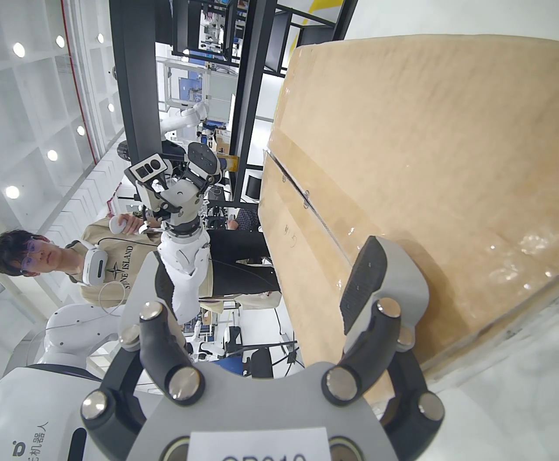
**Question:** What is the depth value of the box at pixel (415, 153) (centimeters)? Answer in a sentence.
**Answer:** The box at pixel (415, 153) is at a depth of 8.9 cm.

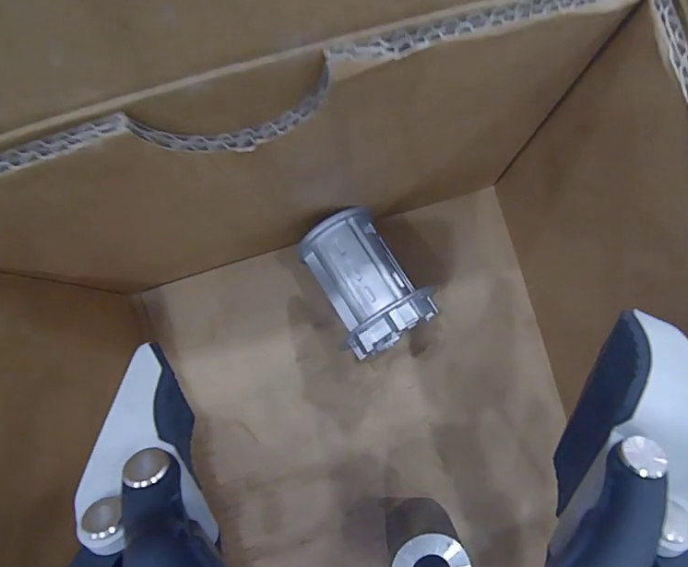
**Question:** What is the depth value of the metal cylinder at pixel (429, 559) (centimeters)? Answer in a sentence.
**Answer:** The metal cylinder at pixel (429, 559) is at a depth of 19.3 cm.

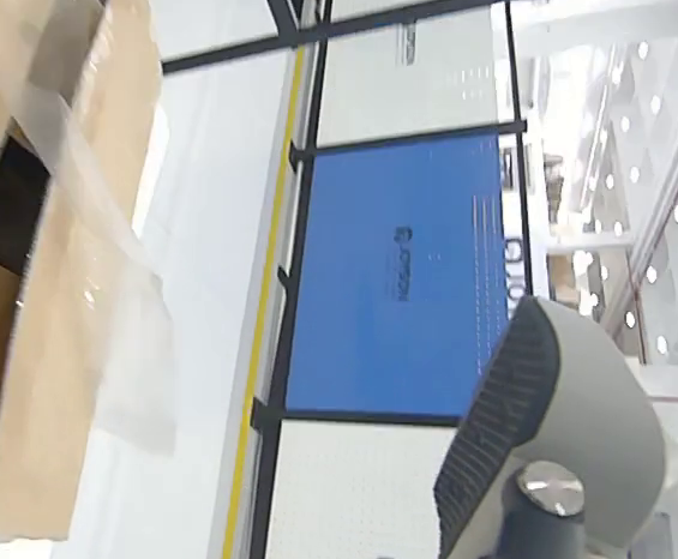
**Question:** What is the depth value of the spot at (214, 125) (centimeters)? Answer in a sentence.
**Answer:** The spot at (214, 125) is at a depth of 212.6 cm.

